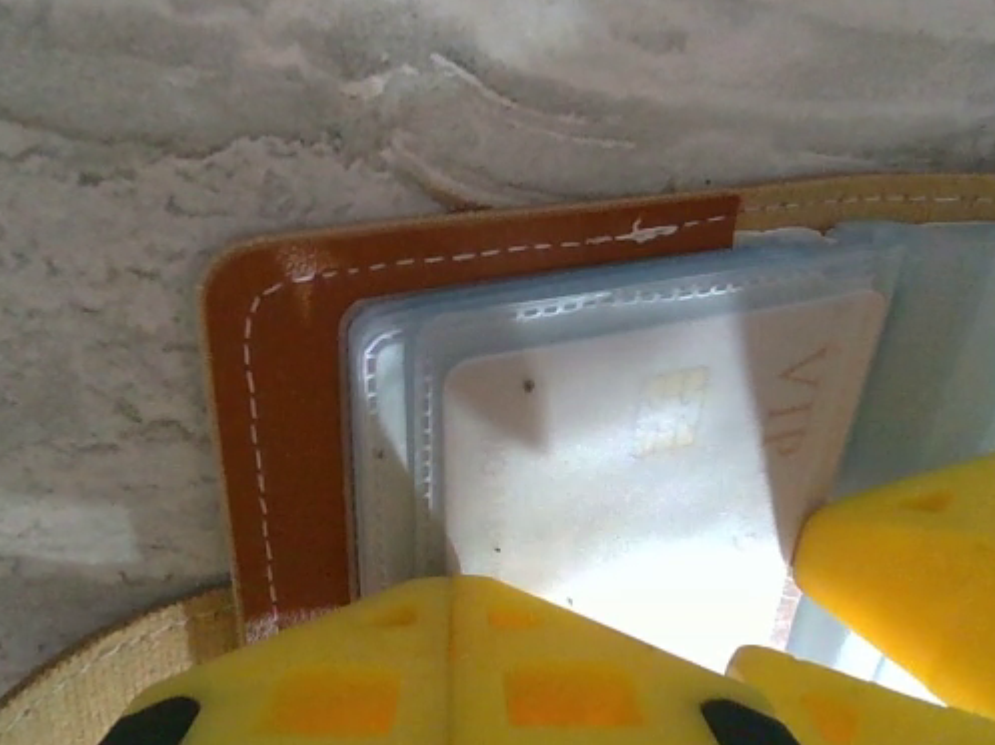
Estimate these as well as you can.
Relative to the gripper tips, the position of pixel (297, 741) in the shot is lower.
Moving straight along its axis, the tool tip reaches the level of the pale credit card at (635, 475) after 0.7cm.
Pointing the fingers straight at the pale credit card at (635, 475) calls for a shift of 2.2cm right and 1.6cm up.
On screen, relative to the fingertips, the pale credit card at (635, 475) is higher.
